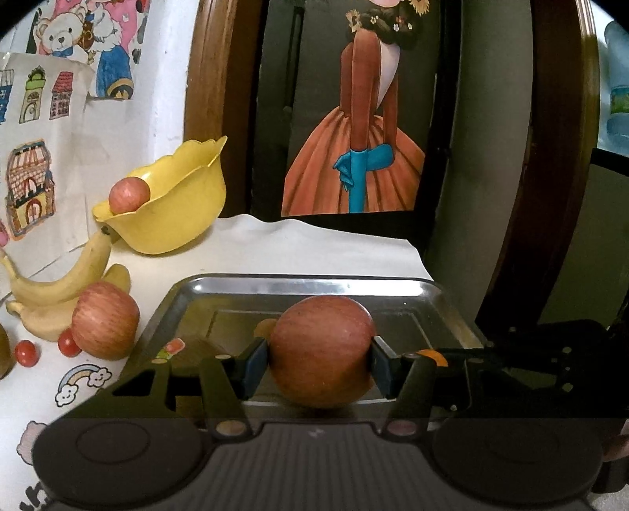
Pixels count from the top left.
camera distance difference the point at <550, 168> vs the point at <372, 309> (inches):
12.6
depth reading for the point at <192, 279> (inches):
11.7
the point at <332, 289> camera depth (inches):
12.6
